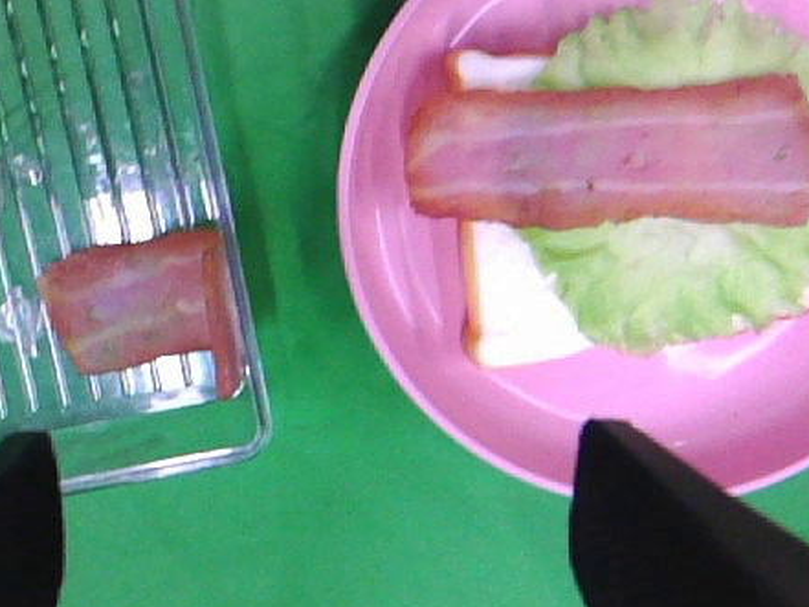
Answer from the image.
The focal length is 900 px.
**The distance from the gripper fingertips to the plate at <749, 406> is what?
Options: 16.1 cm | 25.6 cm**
25.6 cm

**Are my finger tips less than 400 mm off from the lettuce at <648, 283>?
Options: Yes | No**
Yes

